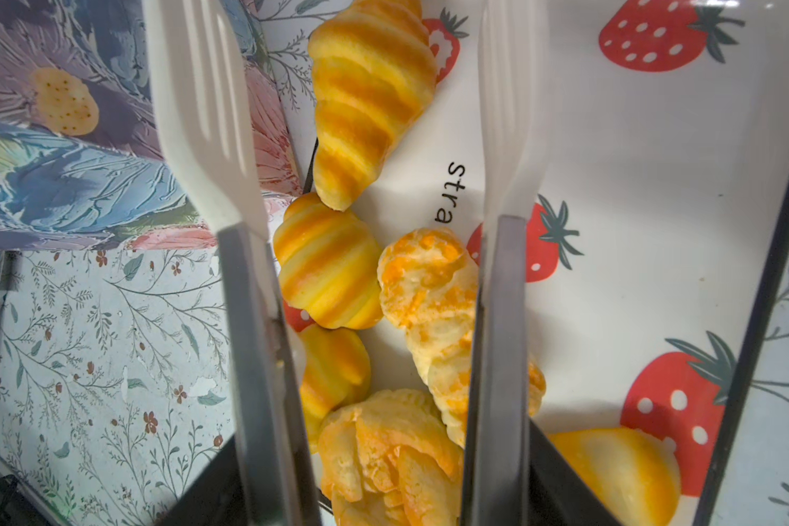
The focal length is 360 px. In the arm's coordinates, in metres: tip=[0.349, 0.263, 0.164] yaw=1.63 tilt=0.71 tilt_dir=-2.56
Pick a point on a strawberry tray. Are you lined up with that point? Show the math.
Strawberry tray: at (710, 184)
Where the gripper would land if lowered straight down: (462, 345)
Gap right in the picture: about 0.125 m
Gap up in the picture: about 0.078 m
Picture right, in the arm's axes = (cos(yaw), sin(yaw)) = (cos(1.63), sin(1.63)) = (-0.059, 0.998)
Picture up, in the arm's axes = (-sin(yaw), cos(yaw)) = (-0.998, -0.059)
Move = gap right * picture right + gap up * picture up = 0.125 * (-0.059, 0.998) + 0.078 * (-0.998, -0.059) = (-0.085, 0.120) m
New position = tip + move = (0.349, 0.263) + (-0.085, 0.120) = (0.264, 0.383) m
Length of the move = sqrt((-0.085)^2 + 0.120^2) = 0.147 m
Lined up (within 0.02 m)? 0.147 >= 0.02, so no
